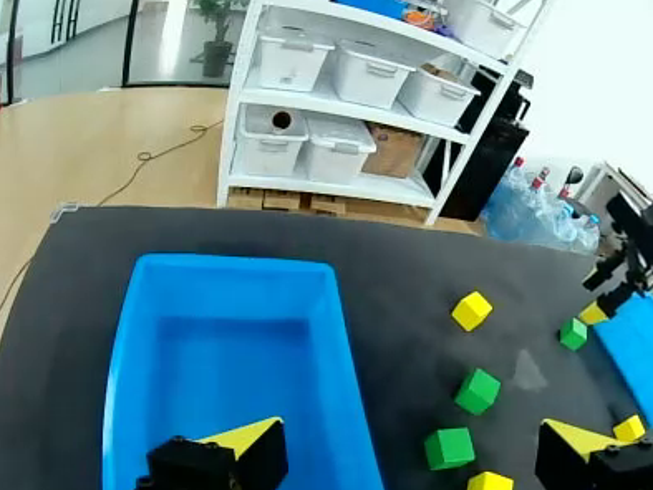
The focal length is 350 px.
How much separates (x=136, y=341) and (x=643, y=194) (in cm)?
287.5

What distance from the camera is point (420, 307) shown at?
0.388 m

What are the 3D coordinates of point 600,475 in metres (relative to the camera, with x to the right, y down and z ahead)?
(0.058, 0.051, 0.046)

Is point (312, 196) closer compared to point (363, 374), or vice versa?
point (363, 374)

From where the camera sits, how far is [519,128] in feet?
5.247

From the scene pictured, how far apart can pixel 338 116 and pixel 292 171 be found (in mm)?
400

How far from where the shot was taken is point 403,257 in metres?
0.446

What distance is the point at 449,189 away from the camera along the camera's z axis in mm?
1763

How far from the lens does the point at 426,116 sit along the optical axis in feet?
4.914

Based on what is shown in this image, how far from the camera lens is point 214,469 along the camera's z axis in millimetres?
64

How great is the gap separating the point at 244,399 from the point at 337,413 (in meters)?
0.082

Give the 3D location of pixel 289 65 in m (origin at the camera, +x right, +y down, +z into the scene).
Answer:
(-0.189, -0.734, 1.298)

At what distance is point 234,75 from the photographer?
49.25 inches

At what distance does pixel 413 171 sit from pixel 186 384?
190.9 centimetres

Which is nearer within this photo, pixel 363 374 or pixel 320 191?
pixel 363 374

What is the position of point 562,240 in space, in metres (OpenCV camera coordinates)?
(1.215, -0.058, 1.523)

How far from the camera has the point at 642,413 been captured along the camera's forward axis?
31.0cm

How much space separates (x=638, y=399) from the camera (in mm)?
320

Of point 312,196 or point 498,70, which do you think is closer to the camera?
point 498,70

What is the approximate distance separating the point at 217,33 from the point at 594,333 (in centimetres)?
319.9

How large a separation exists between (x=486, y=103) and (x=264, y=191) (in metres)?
1.141

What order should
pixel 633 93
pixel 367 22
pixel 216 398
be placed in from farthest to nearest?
pixel 633 93, pixel 367 22, pixel 216 398

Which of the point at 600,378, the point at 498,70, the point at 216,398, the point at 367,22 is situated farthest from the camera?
the point at 498,70
